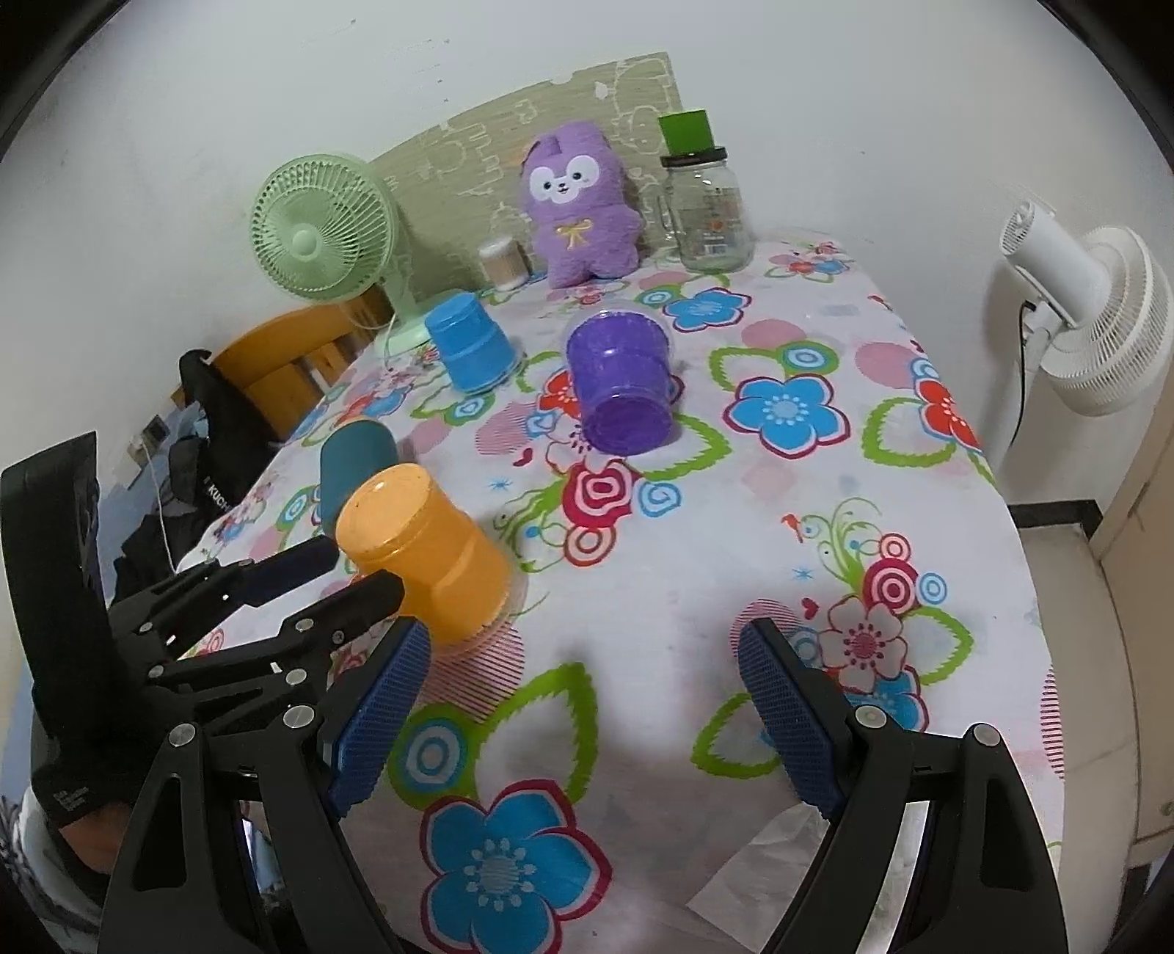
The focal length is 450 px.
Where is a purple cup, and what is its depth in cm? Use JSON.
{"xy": [617, 356], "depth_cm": 25.4}
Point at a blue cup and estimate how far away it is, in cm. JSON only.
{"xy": [475, 349], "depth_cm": 36.4}
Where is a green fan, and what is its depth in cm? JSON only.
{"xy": [328, 236], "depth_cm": 40.6}
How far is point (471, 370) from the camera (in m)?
0.38
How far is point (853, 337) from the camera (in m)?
0.29
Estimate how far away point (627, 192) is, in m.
0.50
